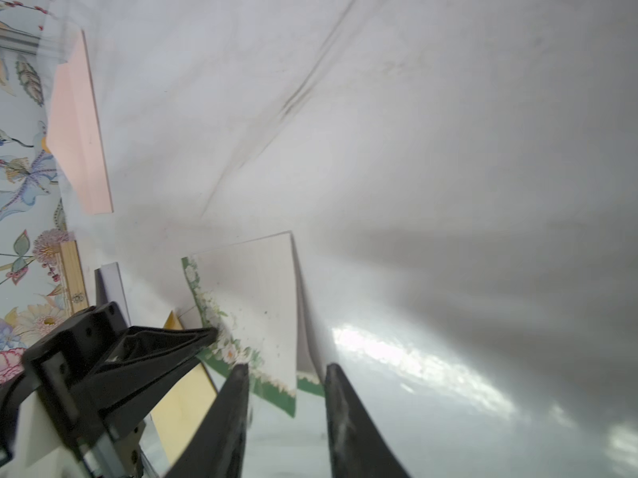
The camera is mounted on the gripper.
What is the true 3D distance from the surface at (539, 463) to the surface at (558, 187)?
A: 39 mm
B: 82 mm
B
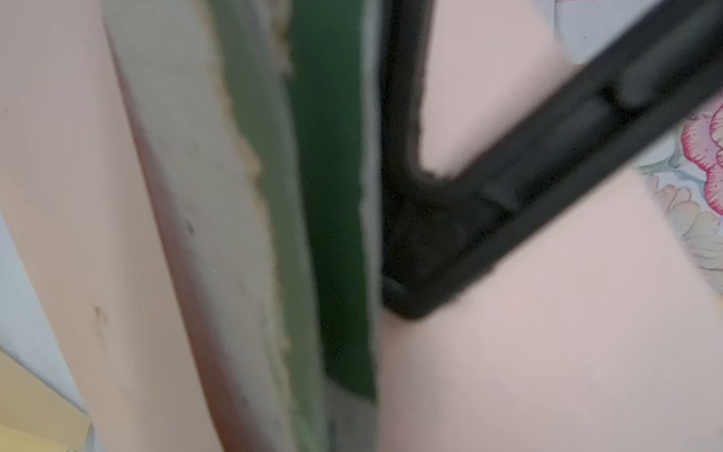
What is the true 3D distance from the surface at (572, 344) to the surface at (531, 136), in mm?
24 mm.
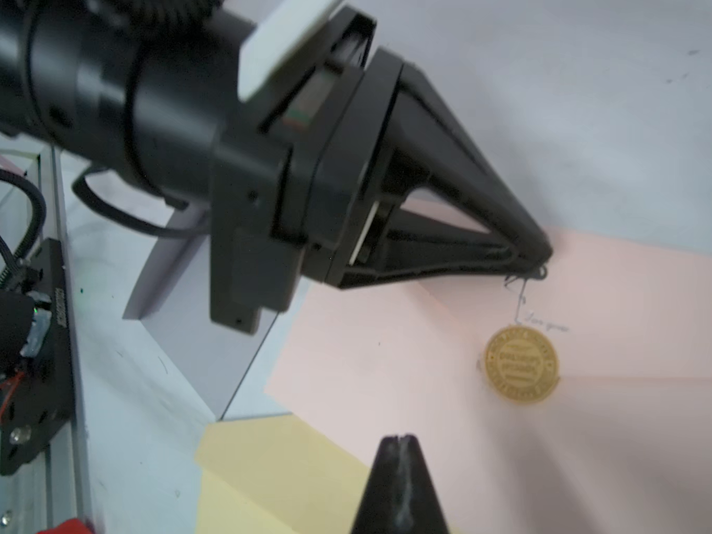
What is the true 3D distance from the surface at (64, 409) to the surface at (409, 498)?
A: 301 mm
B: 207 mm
A
